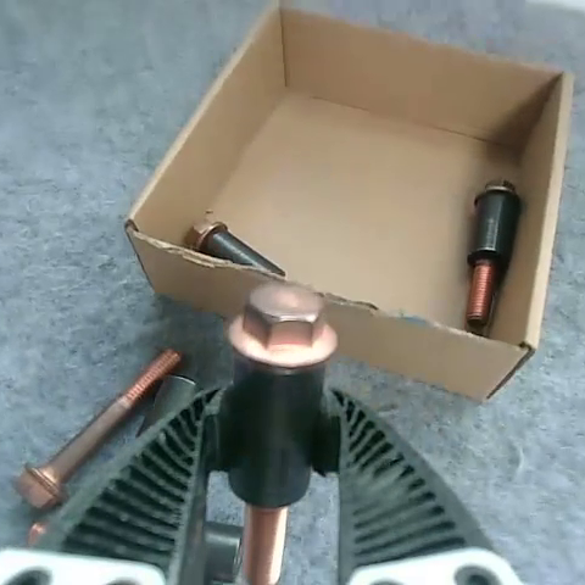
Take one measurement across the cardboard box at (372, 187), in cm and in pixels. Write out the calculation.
Physical size ≈ 15.1 cm
Edge pixels: (186, 126), (551, 246)
Apparent size = sqrt((551 - 186)^2 + (246 - 126)^2) = 384 px
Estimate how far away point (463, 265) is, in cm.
25.7
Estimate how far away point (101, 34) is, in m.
0.349
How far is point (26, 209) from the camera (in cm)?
27.1
